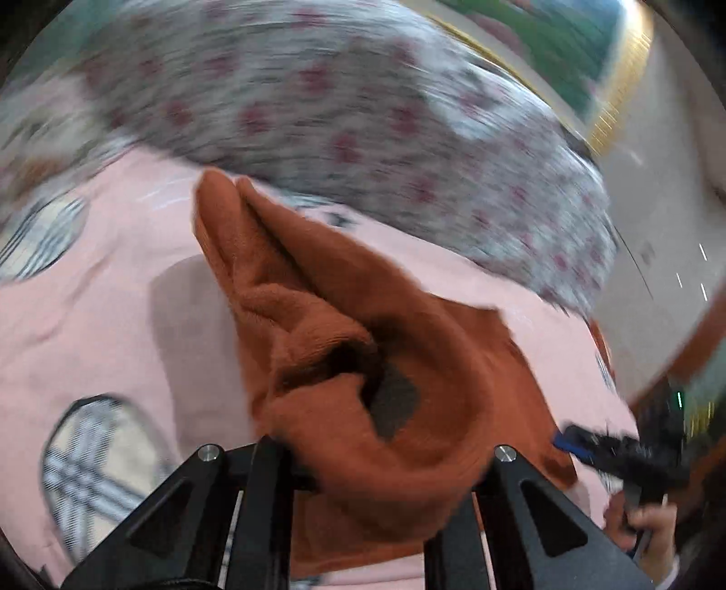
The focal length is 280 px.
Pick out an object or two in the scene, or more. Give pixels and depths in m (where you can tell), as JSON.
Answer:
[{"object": "pink bedspread", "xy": [105, 317]}, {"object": "grey floral quilt", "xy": [363, 113], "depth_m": 0.334}, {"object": "rust-orange knit garment", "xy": [363, 363]}]

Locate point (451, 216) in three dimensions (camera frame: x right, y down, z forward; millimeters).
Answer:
(169, -159, 464)

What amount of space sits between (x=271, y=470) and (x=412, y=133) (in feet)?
1.432

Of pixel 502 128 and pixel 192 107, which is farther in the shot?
pixel 502 128

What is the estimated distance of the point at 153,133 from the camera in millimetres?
300

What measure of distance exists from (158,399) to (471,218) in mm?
528

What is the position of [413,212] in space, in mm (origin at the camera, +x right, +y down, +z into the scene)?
(95, -157, 452)

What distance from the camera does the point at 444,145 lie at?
1.227 feet

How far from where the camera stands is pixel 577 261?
1.860ft

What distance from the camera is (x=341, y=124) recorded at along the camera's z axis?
13.51 inches

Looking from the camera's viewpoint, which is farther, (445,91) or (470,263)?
(470,263)

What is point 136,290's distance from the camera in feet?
0.650

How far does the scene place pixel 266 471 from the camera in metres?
0.064

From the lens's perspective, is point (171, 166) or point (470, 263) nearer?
point (171, 166)

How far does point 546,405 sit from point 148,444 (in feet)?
1.475

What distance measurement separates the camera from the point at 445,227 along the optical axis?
1.561 feet

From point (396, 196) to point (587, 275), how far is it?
0.620 metres

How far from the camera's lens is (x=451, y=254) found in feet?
1.625
